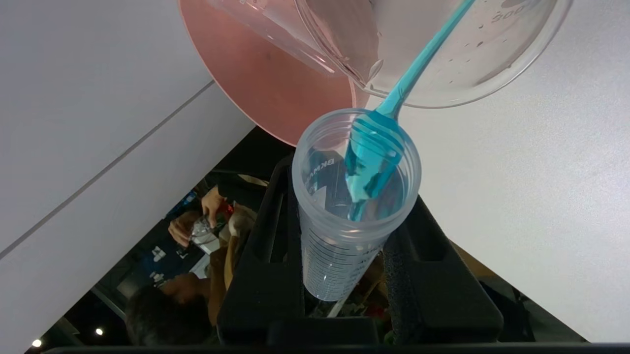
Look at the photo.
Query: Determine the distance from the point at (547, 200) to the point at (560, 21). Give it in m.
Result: Somewhere around 0.145 m.
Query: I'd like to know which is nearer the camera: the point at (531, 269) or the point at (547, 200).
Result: The nearer one is the point at (547, 200).
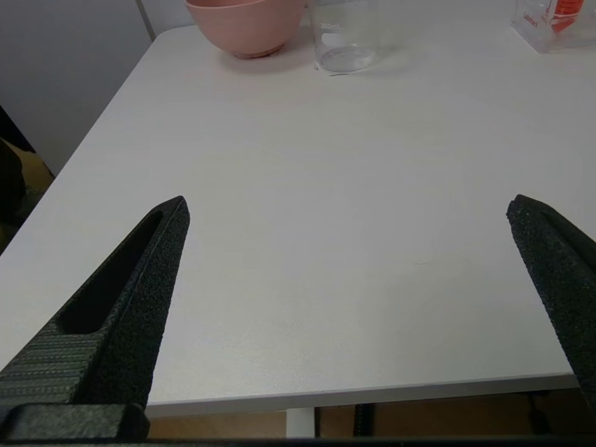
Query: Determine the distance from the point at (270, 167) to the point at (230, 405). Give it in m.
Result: Somewhere around 0.195 m.
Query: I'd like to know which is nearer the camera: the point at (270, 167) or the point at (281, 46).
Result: The nearer one is the point at (270, 167).
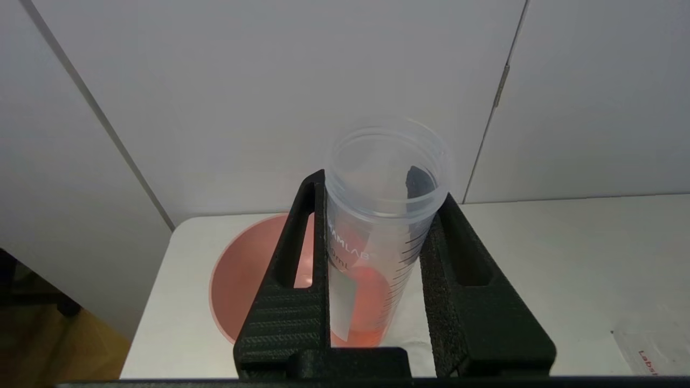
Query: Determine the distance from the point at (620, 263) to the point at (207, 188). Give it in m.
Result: Somewhere around 0.498 m.
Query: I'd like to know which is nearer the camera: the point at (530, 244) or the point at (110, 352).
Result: The nearer one is the point at (530, 244).
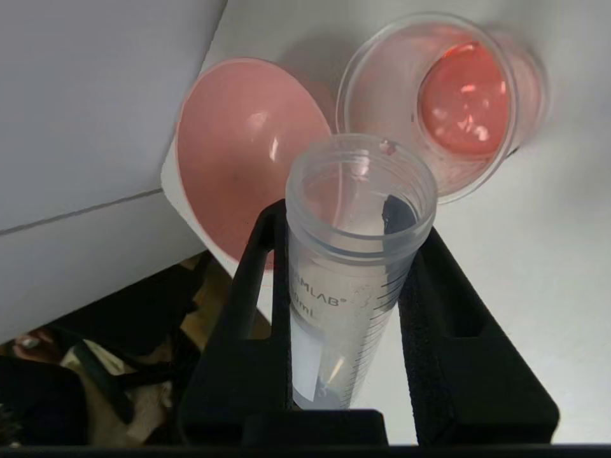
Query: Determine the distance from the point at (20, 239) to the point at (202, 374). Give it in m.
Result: Somewhere around 0.410 m.
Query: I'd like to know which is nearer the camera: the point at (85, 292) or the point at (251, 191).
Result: The nearer one is the point at (251, 191).
